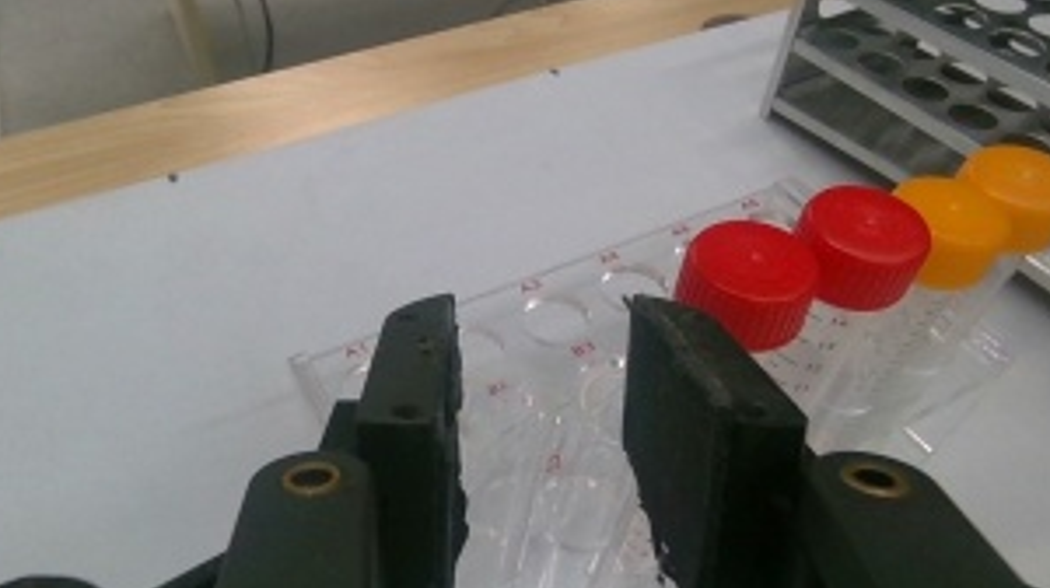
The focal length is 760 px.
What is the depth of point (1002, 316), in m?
0.285
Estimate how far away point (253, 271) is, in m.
0.301
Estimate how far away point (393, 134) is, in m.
0.362
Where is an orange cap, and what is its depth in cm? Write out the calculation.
Position in the image: (967, 222)
Edges: (944, 178), (972, 283)
Size in pixels = sqrt((972 - 944)^2 + (283 - 178)^2) = 109 px
Actual size: about 2.0 cm
Depth = focal length * actual size / size in pixels = 760 * 2.0 / 109 = 13.9 cm
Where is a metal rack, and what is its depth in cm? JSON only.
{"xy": [967, 43], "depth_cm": 27.3}
